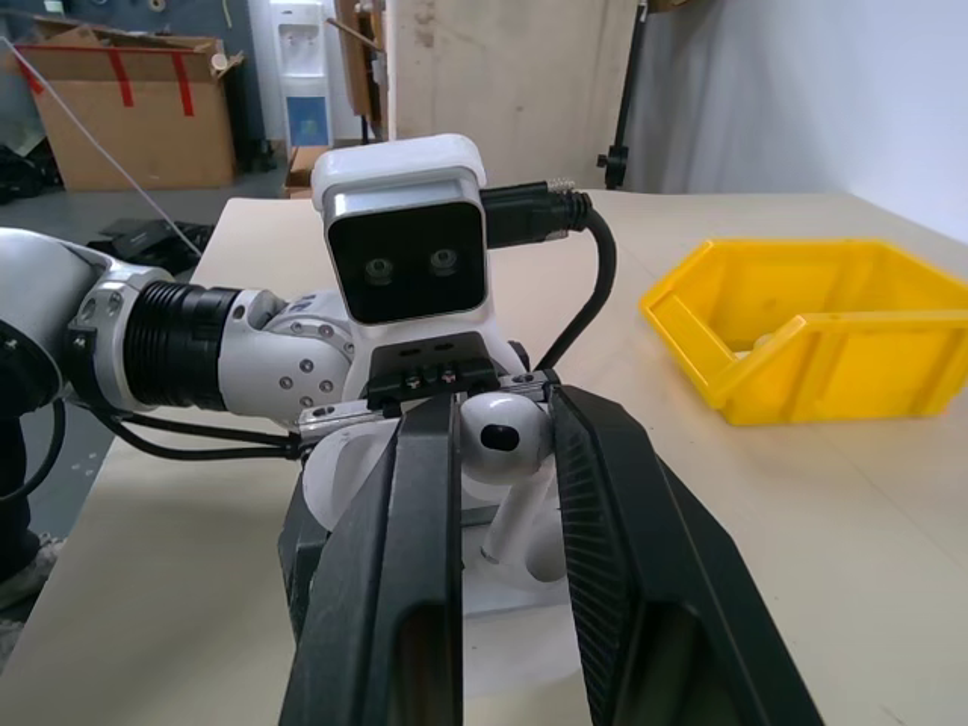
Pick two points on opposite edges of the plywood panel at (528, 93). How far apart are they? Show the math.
True span ≈ 38.8 cm
Edge pixels: (390, 93), (620, 93)
Span in the image = 620 - 390 = 230 px
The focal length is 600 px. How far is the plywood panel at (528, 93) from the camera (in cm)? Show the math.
Distance from the camera = focal length * true span / span in the image = 600 * 38.8 / 230 = 101.2 cm
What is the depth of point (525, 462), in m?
0.10
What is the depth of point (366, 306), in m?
0.16
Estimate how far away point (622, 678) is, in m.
0.07
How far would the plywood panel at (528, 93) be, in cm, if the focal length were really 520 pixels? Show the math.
Distance from the camera = focal length * true span / span in the image = 520 * 38.8 / 230 = 87.7 cm
